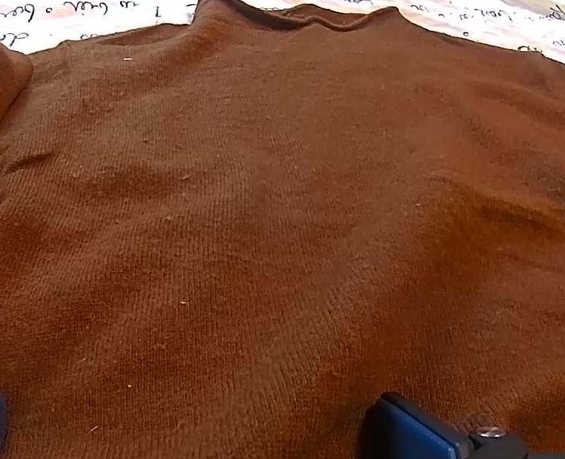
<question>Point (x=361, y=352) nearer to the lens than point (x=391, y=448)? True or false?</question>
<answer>False.</answer>
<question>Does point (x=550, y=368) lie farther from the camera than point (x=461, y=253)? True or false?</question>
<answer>False.</answer>
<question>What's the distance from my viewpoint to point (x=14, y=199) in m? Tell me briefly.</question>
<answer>Roughly 0.175 metres.</answer>
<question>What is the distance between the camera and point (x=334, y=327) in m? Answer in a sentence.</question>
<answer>I'd estimate 0.149 metres.</answer>
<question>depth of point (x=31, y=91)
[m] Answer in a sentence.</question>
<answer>I'd estimate 0.264 metres.</answer>
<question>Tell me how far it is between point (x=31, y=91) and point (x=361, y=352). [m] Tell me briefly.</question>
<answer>Straight line: 0.220 metres.</answer>
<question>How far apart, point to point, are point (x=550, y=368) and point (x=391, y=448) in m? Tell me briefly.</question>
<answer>Somewhere around 0.069 metres.</answer>
